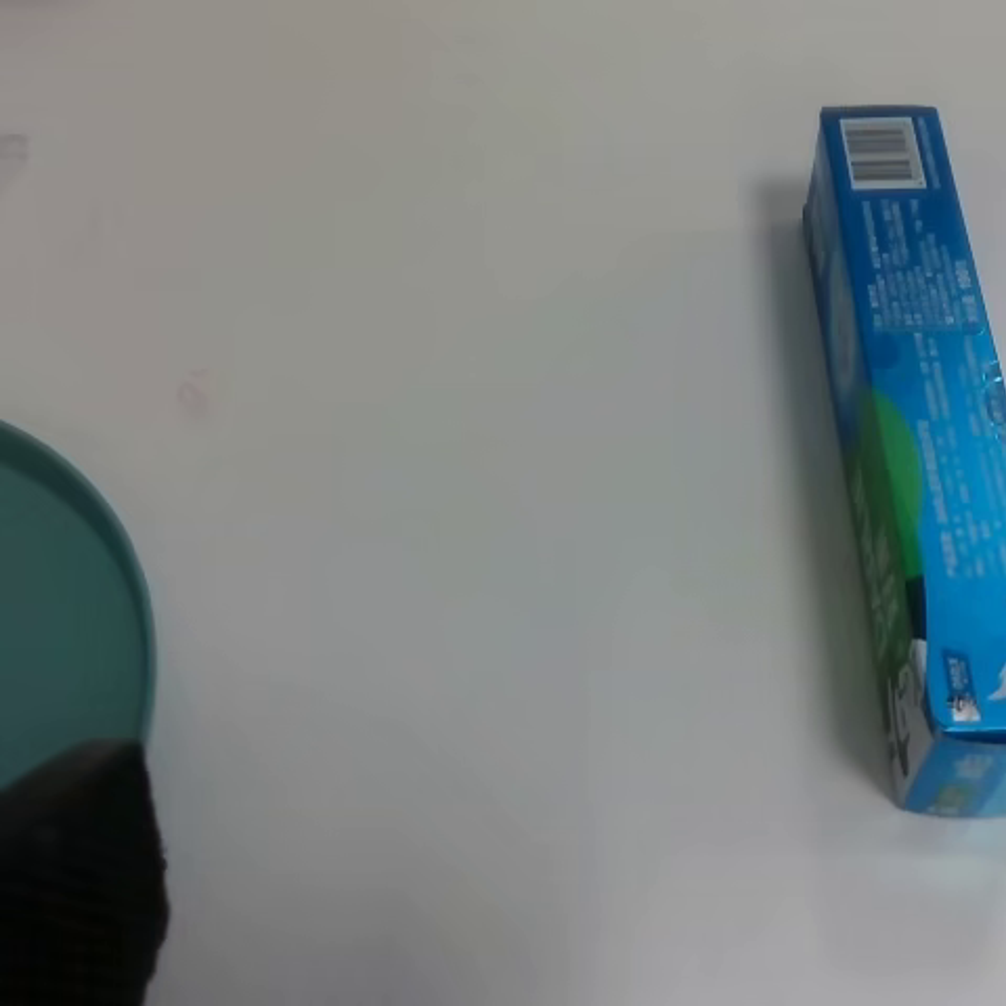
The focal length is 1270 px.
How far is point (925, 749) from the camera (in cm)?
34.1
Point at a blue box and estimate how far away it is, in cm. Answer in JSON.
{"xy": [933, 451], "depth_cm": 37.6}
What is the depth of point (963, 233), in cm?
42.2
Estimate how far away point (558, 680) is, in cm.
39.0
